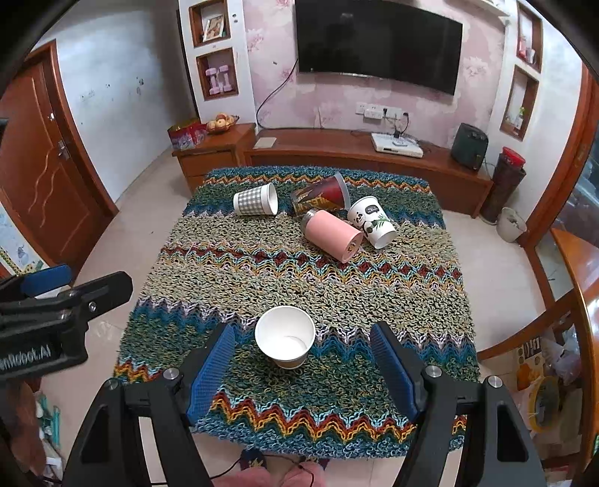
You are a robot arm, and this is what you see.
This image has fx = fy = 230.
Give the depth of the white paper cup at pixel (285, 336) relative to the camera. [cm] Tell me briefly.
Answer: Around 26.8 centimetres.
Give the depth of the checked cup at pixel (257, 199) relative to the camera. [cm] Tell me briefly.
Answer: Around 45.9 centimetres.
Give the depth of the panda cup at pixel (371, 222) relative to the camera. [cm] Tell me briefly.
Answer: Around 40.4 centimetres.
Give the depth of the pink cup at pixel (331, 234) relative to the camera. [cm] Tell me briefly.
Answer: Around 39.0 centimetres.
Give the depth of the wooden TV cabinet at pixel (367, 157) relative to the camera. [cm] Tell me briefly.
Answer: Around 124.9 centimetres.
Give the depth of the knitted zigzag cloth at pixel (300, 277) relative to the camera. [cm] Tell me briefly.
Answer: Around 40.7 centimetres.
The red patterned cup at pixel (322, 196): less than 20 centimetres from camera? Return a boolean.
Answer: False
